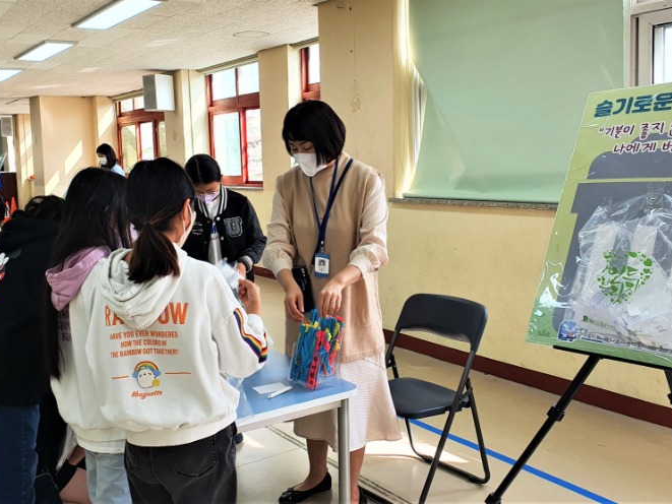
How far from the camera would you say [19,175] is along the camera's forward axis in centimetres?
1563

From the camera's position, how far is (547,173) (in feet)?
12.4

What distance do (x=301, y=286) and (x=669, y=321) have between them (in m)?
1.17

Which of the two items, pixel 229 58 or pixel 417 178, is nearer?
pixel 417 178

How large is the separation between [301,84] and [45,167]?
7056 millimetres

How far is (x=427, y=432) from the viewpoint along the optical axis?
3.27m

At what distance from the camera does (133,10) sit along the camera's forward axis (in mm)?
5431

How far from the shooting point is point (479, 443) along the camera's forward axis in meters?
2.70

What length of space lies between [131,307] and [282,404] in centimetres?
60

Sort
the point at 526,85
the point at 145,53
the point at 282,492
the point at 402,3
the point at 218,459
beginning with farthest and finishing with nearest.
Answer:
the point at 145,53
the point at 402,3
the point at 526,85
the point at 282,492
the point at 218,459

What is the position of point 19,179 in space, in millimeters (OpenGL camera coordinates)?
(-7442, 1712, -15627)

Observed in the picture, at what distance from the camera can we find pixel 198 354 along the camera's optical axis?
1.47 m

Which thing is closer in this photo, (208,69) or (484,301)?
(484,301)

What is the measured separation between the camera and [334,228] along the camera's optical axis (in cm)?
229

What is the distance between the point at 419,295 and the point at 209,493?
1584 mm

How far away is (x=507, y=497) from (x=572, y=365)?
1.29m

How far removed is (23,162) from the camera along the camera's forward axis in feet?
50.8

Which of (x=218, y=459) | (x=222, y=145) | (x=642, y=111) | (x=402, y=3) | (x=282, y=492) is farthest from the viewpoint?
(x=222, y=145)

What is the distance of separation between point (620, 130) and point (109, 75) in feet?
28.3

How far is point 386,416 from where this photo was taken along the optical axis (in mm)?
2351

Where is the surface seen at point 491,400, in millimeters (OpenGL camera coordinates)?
(881, -843, -3718)

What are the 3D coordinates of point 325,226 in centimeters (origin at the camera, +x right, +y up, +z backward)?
(-4, 9, -230)

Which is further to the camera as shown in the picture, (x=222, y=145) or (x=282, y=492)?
(x=222, y=145)
